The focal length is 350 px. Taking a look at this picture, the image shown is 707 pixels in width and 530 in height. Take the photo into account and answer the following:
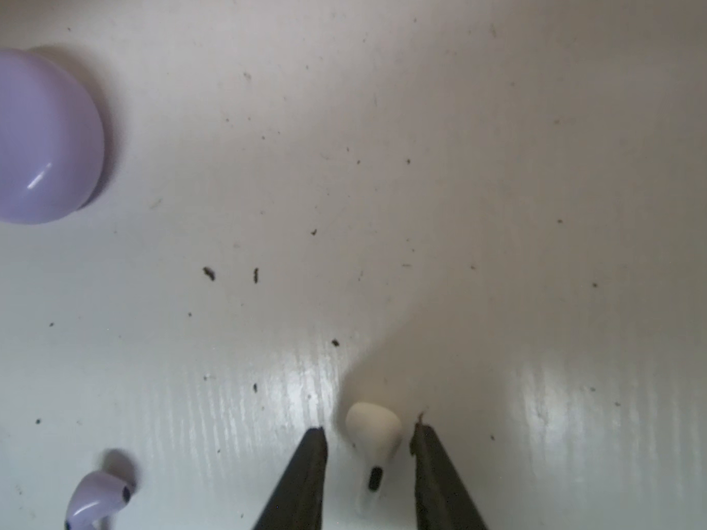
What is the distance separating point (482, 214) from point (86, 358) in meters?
0.14

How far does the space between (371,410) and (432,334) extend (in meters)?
0.03

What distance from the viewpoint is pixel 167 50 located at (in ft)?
0.35

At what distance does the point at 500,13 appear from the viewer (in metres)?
0.09

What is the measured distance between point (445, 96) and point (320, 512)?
0.357ft

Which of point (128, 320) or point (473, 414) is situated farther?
point (128, 320)

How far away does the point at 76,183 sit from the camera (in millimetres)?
107

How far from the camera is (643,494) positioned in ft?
0.30

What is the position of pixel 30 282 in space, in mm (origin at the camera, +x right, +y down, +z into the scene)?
(-113, 5, 128)

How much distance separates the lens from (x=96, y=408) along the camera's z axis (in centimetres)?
12.7

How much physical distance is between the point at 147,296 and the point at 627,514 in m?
0.15

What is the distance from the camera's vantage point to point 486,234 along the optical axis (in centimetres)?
9.4

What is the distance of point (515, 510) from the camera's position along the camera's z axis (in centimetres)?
10.0

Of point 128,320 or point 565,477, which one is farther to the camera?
point 128,320

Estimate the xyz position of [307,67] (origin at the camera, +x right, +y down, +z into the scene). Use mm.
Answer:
(-13, -54, 100)

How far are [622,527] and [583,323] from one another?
0.175 feet

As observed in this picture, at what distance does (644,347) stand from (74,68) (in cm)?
18.9

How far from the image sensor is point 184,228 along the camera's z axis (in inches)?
4.44

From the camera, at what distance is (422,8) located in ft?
0.30

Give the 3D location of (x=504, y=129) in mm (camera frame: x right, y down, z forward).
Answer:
(41, -34, 90)

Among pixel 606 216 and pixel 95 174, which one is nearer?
pixel 606 216
